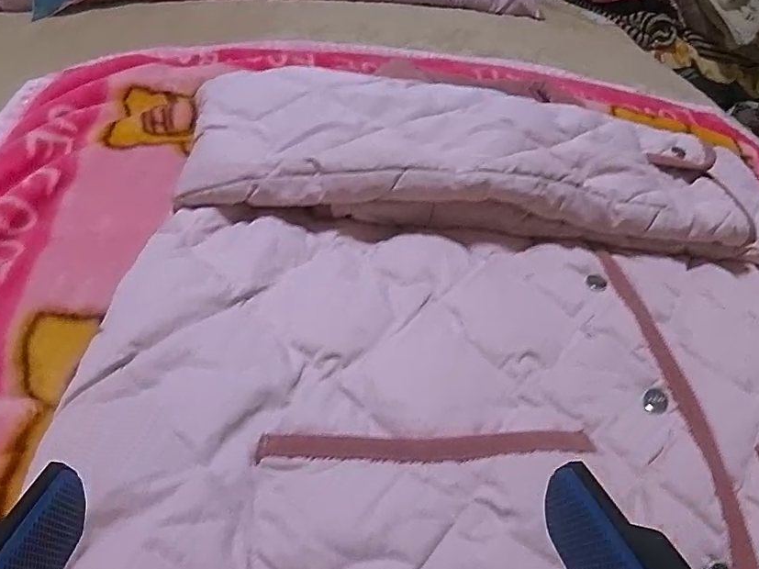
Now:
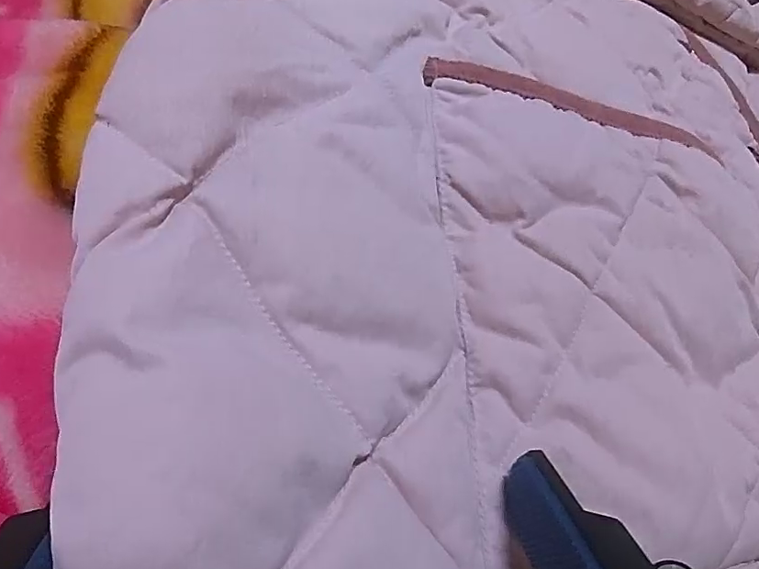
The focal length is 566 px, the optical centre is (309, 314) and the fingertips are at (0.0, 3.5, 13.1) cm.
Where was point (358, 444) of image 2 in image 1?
out of view
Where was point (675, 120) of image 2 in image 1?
[532, 416]
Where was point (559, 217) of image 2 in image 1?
out of view
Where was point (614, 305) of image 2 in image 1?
out of view
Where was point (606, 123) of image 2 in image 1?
[429, 460]
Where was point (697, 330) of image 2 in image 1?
out of view
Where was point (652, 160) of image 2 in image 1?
[476, 486]
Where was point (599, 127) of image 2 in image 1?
[419, 468]
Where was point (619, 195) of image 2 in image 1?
[414, 543]
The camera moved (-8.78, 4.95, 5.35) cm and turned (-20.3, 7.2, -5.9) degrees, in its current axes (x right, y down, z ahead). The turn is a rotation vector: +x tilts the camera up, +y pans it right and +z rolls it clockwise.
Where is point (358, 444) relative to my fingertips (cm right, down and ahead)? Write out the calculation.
Same point in image 1: out of view, so can't triangulate
Depth ≈ 10.6 cm
Right of the camera = (x - centre x) × depth / focal length = (358 - 309) × 10.6 / 566 = 0.9 cm
Down from the camera = (y - centre y) × depth / focal length = (444 - 314) × 10.6 / 566 = 2.4 cm
From the fingertips = (right, down, depth) - fingertips = (0.9, 2.4, 10.6) - (0.0, 3.5, 13.1) = (0.9, -1.1, -2.5) cm
Would the fingertips close on that exact spot? maybe
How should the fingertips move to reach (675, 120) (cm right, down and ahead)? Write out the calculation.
Same point in image 1: (532, 416)
Lens distortion: too large to triangulate
Depth ≈ 19.7 cm
Right of the camera ≈ 15.8 cm
Down from the camera ≈ -8.4 cm
From the fingertips = (right, down, depth) - fingertips = (15.8, -8.4, 19.7) - (0.0, 3.5, 13.1) = (15.8, -11.9, 6.6) cm
Would the fingertips close on that exact spot? no
